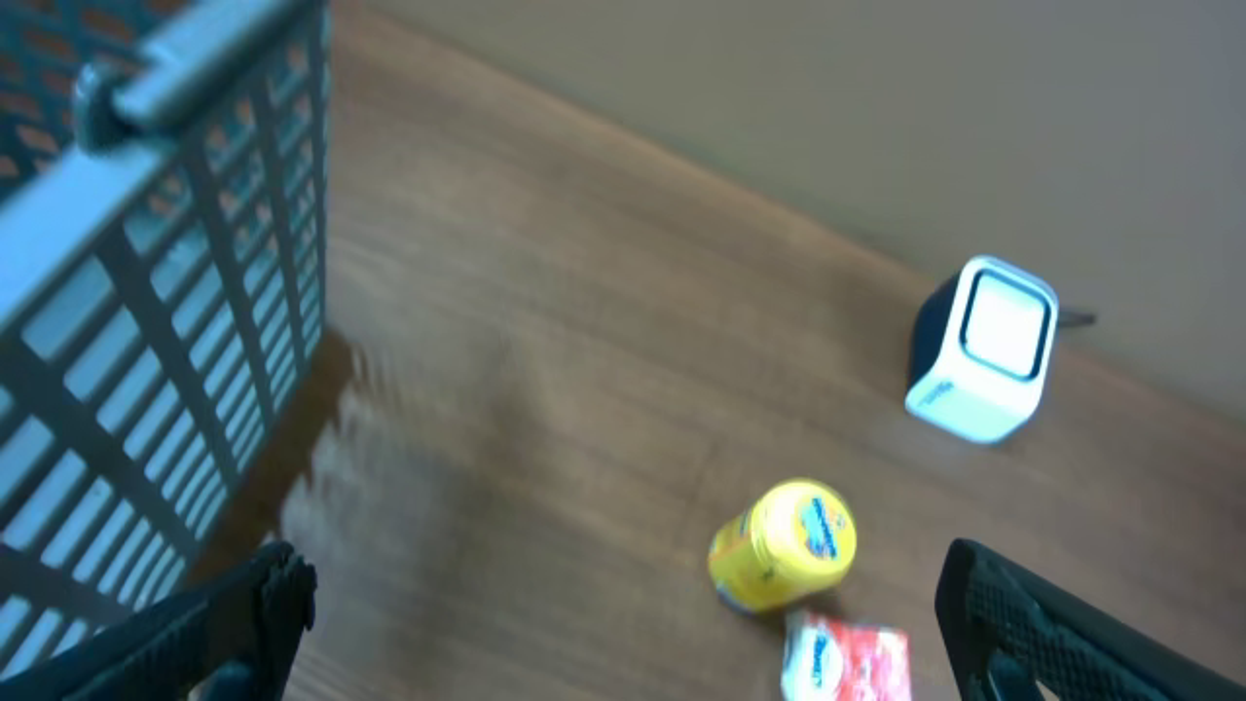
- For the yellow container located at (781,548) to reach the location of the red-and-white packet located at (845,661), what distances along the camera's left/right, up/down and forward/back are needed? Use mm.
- right: 47 mm, down: 78 mm, forward: 36 mm
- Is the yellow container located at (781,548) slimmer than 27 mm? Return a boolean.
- false
